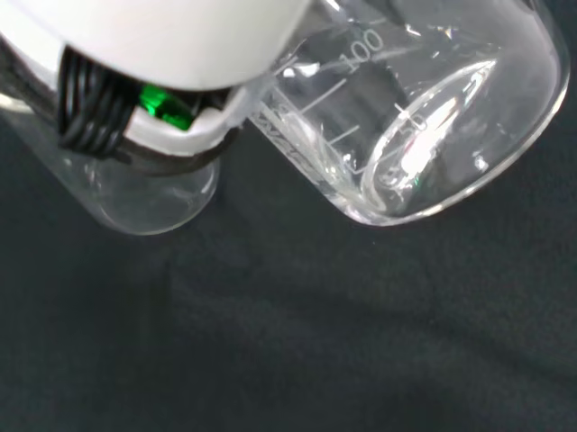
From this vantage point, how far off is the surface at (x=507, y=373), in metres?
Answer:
0.219 m
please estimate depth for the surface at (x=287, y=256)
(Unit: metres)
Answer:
0.240 m
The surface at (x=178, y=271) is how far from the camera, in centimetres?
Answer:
23.7 cm
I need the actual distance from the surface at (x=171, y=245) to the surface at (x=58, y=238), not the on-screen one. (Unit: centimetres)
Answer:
5.0 cm
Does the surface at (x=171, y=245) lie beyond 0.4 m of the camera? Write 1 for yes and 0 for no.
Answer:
0
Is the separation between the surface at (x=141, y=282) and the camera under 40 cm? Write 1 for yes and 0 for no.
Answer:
1
